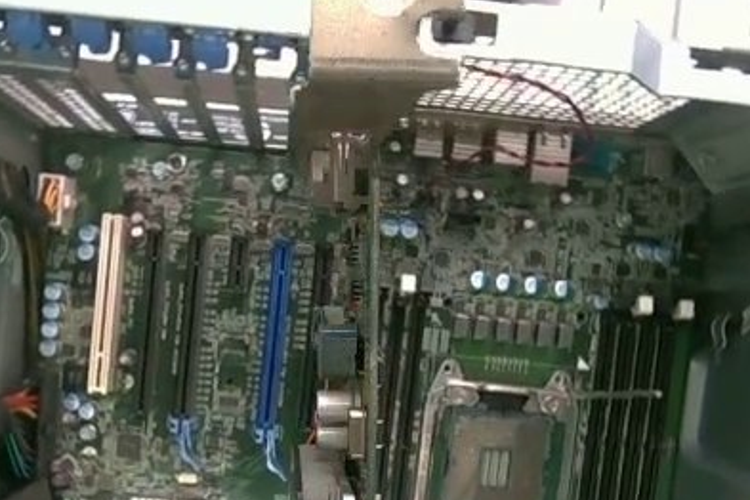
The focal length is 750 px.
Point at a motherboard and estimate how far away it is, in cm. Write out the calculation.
Pixel: (207, 350)
Endpoints: (44, 393), (680, 390)
Apparent size = √((680 − 44)² + (393 − 390)²) = 636 px
Actual size ≈ 31.3 cm
Distance = focal length × actual size ÷ apparent size = 750 × 31.3 ÷ 636 = 36.9 cm
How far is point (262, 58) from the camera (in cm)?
25.7
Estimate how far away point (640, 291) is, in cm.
36.8
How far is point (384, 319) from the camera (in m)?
0.369
